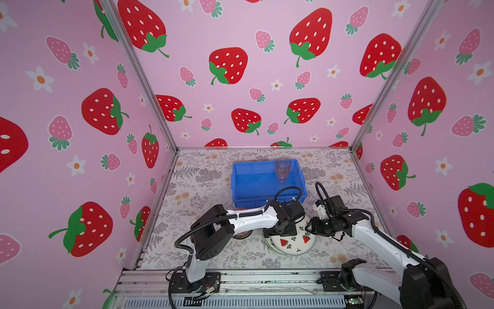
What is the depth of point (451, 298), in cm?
41.5
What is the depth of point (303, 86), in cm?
96.0
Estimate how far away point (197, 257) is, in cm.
49.8
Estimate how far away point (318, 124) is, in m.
1.141
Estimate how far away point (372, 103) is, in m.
1.032
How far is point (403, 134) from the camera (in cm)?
86.2
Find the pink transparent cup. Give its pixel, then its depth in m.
(283, 164), 1.048 m
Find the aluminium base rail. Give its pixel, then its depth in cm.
(134, 289), 74.3 cm
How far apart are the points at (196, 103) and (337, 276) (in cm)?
107.1
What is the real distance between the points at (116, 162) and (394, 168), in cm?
124.3
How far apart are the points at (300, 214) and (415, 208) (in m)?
0.519
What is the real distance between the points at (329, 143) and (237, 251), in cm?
89.2
